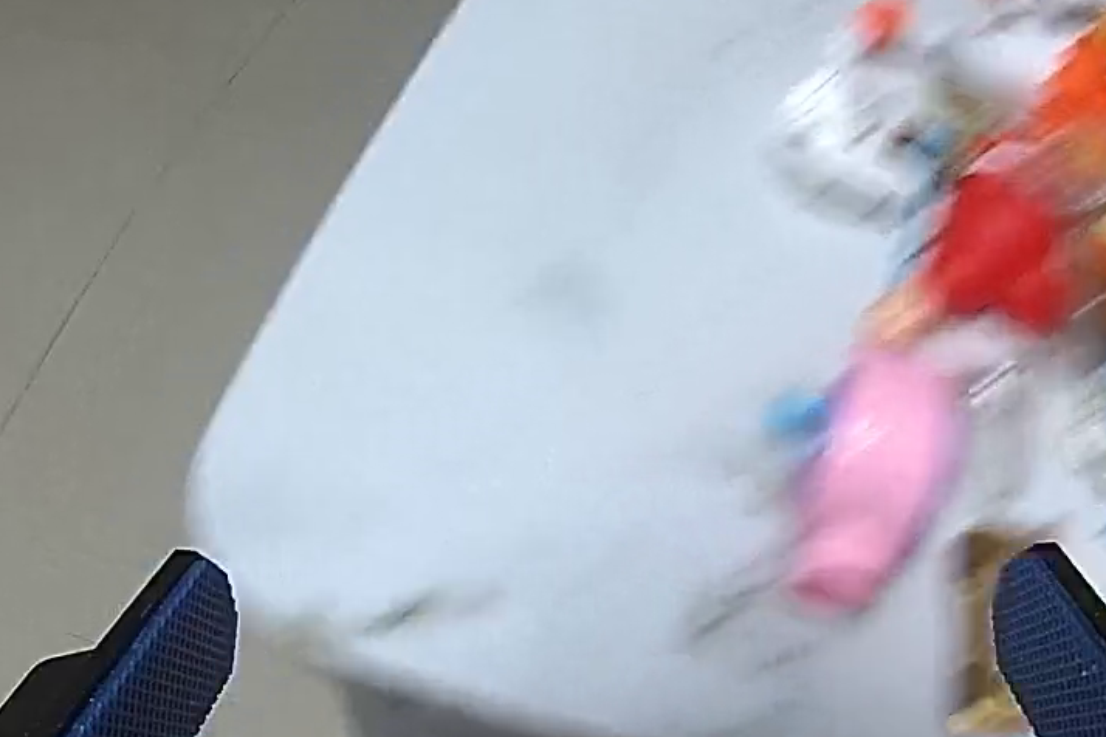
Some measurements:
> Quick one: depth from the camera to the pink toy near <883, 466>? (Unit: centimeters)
Maybe 24.3 cm.
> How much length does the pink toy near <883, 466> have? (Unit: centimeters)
close to 7.4 cm
